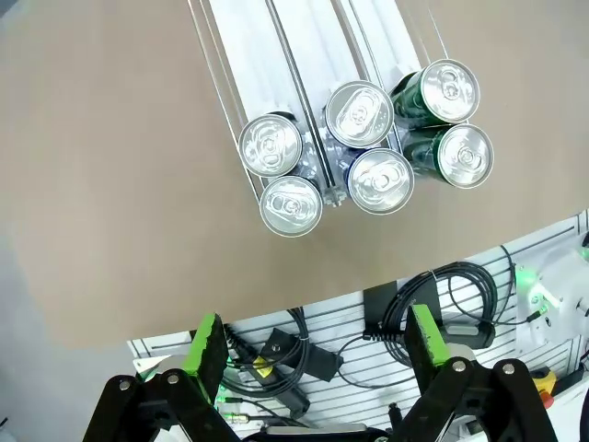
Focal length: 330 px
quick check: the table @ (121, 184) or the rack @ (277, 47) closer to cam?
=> The rack
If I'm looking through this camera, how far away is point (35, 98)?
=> 38.4 cm
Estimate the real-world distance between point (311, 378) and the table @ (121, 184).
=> 50.3 cm
